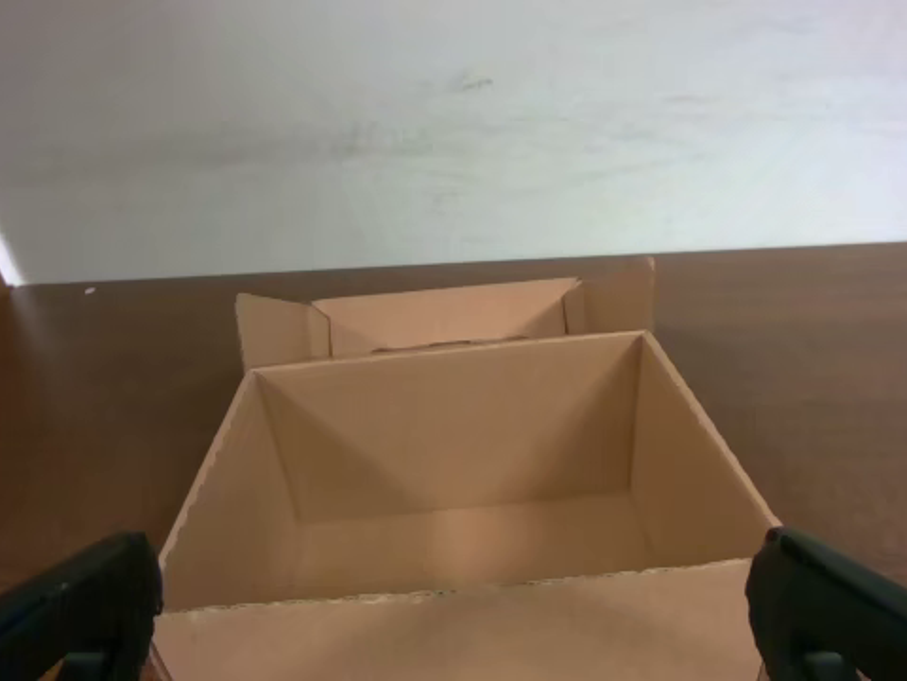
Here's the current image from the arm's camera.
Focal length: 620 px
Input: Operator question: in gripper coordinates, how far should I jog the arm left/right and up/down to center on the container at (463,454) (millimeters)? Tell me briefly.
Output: Shift 1 mm to the left and 121 mm down.
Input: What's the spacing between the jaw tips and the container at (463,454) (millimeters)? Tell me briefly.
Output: It measures 225 mm.
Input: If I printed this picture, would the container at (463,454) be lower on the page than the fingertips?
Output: No.
